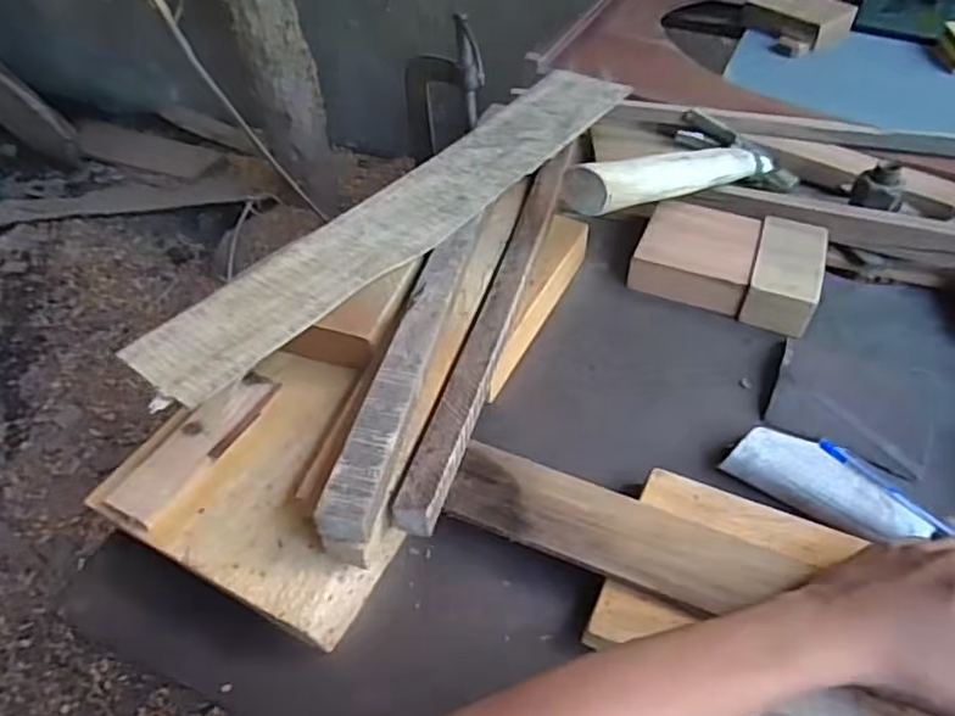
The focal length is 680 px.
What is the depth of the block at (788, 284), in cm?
54.0
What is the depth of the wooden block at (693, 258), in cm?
56.0
